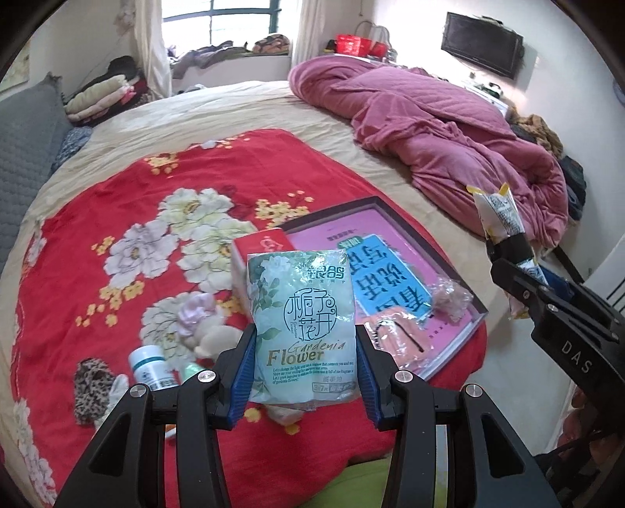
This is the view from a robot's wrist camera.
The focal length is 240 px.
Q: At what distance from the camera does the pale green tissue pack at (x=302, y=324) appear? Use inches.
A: 4.2 inches
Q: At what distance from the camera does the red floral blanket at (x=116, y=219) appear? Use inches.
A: 15.7 inches
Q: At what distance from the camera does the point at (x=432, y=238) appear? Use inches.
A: 16.3 inches
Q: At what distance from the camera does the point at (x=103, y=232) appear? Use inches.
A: 14.8 inches
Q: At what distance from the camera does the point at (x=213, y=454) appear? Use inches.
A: 1.8 inches
